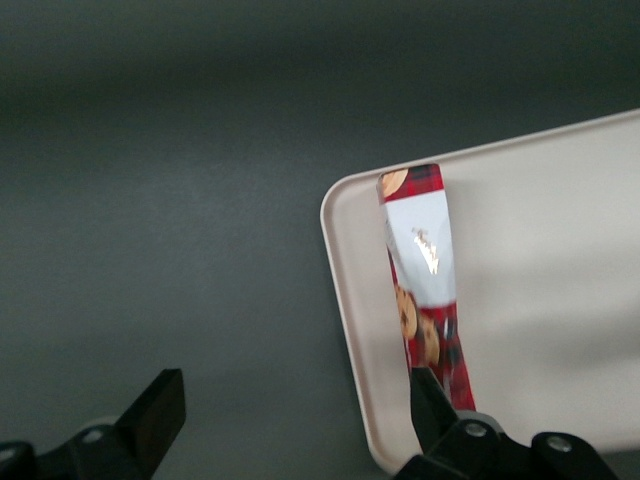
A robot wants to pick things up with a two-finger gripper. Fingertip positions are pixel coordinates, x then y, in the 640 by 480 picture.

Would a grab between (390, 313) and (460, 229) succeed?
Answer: Yes

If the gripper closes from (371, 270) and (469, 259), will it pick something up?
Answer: Yes

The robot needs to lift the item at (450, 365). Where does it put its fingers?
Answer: [[385, 293], [463, 282]]

